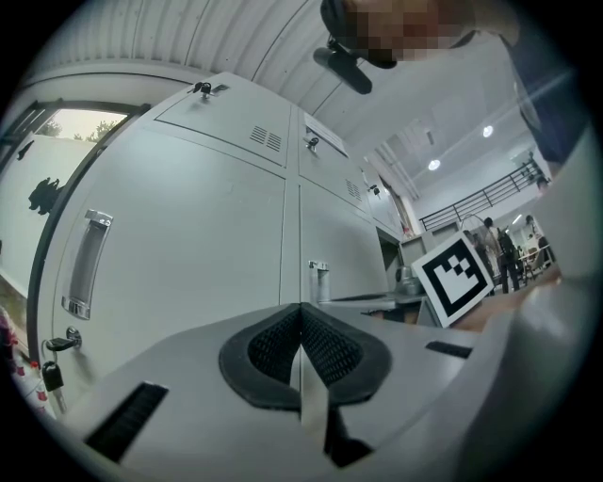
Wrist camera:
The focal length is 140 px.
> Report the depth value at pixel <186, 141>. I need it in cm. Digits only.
15.8
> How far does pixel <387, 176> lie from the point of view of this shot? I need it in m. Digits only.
4.364
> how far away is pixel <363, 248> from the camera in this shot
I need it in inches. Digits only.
12.8
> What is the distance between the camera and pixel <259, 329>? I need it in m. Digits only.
0.070
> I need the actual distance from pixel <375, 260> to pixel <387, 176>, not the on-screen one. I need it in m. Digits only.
5.438
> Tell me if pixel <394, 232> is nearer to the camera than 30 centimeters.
nope
